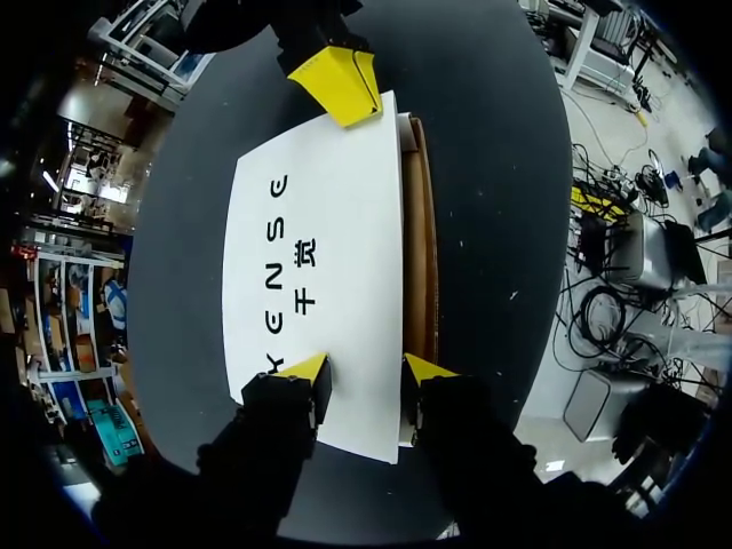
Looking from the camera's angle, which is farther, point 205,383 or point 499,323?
point 205,383

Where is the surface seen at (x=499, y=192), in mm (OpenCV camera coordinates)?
(88, -51, 140)

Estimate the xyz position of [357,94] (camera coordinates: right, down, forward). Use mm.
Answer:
(-5, -79, 88)

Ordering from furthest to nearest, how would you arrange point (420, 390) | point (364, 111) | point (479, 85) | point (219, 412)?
point (219, 412)
point (479, 85)
point (364, 111)
point (420, 390)

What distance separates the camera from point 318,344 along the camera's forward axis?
0.354ft

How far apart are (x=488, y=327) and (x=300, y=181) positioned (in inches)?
5.58

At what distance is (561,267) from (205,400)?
1.255 ft

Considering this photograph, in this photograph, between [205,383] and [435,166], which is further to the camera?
[205,383]

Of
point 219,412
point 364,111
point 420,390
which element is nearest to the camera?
point 420,390

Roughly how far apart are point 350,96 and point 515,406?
209mm

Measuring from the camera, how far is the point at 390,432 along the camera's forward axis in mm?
90

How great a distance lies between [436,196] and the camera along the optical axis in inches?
6.02

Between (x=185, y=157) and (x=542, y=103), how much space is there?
1.506 ft

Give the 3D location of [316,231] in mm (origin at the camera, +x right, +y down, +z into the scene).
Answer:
(-24, -18, 111)

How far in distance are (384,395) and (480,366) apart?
80 millimetres

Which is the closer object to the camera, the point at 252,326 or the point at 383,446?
the point at 383,446

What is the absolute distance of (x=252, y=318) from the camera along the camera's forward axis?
13.1cm

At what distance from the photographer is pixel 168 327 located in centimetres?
24.9

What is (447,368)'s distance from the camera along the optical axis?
5.59 inches

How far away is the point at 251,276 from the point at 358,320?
0.248 feet

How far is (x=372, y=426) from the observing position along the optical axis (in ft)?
0.308

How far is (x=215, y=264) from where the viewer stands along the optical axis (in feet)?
0.704

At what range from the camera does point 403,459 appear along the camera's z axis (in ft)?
0.471
